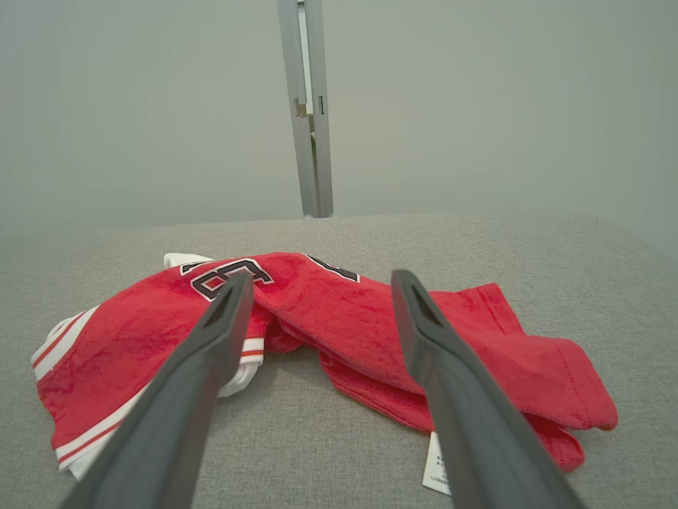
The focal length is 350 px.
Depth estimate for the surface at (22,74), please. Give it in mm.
676 mm.
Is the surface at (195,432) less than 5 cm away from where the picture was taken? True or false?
False.
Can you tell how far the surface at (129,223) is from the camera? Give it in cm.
85.6 cm.
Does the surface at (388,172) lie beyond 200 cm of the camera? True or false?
False.
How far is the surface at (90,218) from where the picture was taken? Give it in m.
0.849 m.
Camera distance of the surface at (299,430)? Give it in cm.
23.3 cm.
